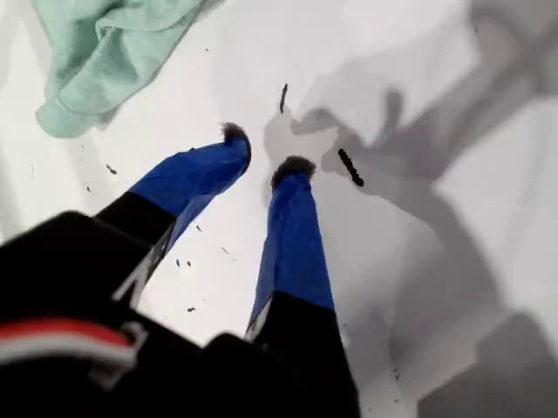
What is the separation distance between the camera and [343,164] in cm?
17.6

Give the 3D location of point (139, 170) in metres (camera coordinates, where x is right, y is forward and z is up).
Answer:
(-0.083, 0.260, 0.024)

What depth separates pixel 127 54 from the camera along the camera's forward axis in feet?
0.727

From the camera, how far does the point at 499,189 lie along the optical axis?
145 millimetres

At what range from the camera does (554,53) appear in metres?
0.126

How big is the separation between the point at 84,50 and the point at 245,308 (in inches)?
6.76

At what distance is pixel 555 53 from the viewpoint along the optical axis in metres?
0.126

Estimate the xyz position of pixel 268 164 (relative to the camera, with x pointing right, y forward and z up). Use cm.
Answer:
(-0.4, 20.0, 2.1)

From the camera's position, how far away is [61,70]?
0.253 m

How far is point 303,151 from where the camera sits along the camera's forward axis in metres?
0.187

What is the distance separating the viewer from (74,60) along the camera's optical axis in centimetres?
25.0

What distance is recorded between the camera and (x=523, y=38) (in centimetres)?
13.0

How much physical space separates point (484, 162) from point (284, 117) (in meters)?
0.083

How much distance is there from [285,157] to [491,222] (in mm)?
87

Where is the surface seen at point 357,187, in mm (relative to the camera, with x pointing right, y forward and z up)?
(33, 176, 9)
